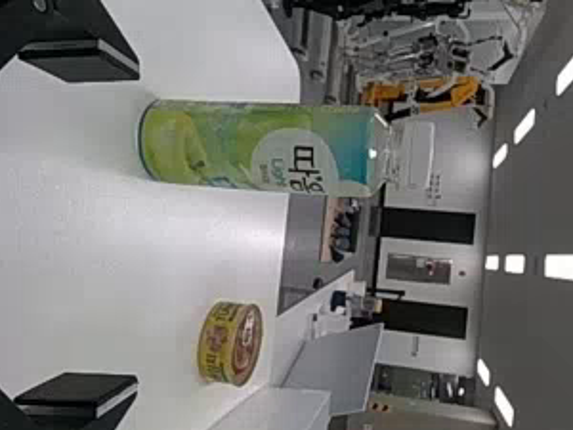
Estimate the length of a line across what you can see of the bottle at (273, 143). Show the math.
Physical size ≈ 5.0 cm
Edge pixels: (272, 189), (275, 105)
Size in the image = √((275 − 272)² + (189 − 105)²) = 84 px
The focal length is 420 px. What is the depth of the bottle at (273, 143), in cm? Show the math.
Depth = focal length × physical size ÷ size in the image = 420 × 5.0 ÷ 84 = 25.0 cm
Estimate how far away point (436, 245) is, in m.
10.455
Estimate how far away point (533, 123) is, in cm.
705.0
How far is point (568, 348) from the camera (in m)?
4.507
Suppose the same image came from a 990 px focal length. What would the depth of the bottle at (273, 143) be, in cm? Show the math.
Depth = focal length × physical size ÷ size in the image = 990 × 5.0 ÷ 84 = 58.9 cm
